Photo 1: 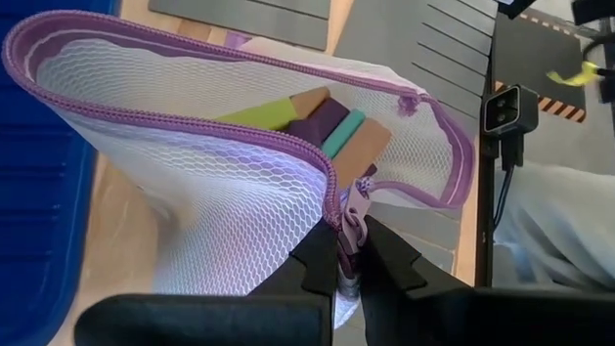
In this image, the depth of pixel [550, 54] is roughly 1.703 meters.
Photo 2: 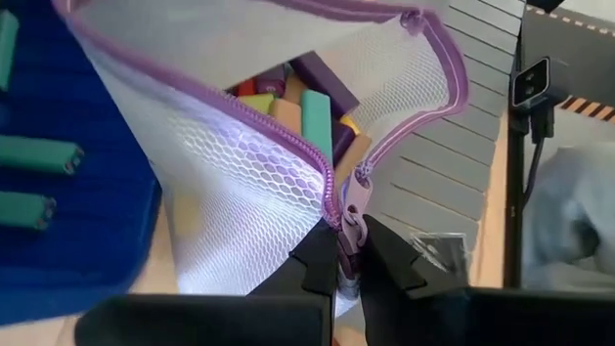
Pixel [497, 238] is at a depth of 0.316 meters.
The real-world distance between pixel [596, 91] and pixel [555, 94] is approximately 1.706 meters.
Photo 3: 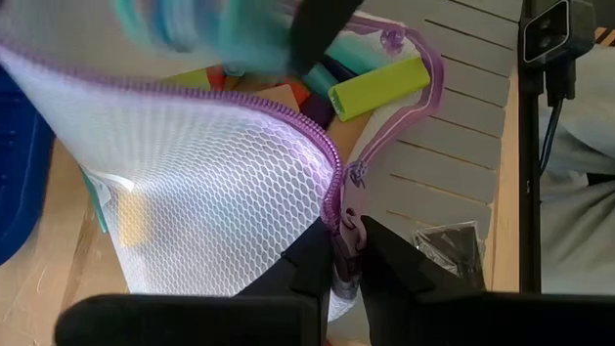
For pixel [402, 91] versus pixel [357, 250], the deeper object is pixel [402, 91].
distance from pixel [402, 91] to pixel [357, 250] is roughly 0.203 meters
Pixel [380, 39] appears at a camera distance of 0.270 meters.
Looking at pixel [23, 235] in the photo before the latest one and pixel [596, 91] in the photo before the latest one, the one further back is pixel [596, 91] in the photo before the latest one.
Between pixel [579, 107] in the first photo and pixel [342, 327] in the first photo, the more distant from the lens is pixel [579, 107] in the first photo.
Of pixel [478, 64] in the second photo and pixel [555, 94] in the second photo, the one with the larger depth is pixel [478, 64] in the second photo.
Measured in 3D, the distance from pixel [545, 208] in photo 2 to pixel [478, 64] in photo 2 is 0.185 meters.
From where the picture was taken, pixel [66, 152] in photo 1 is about 0.250 meters away.
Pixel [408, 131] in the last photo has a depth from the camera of 0.293 meters.
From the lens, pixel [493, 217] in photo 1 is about 0.347 meters away.
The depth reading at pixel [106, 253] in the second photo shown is 0.250 meters.
